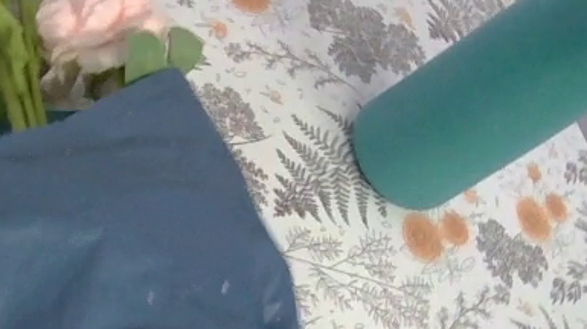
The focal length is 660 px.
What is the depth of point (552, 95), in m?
0.390
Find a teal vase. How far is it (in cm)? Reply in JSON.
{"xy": [567, 46], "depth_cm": 37.0}
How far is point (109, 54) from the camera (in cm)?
32.9
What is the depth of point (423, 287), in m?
0.496
